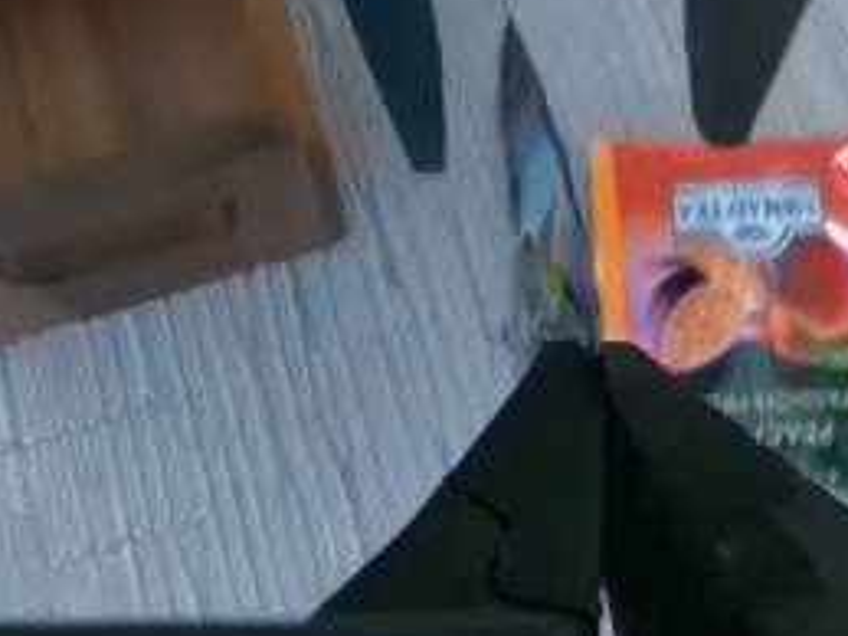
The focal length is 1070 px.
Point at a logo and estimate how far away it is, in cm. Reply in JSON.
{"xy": [761, 211], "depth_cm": 23.2}
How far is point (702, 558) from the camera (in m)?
0.07
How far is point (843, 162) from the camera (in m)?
0.24
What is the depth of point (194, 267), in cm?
20.9
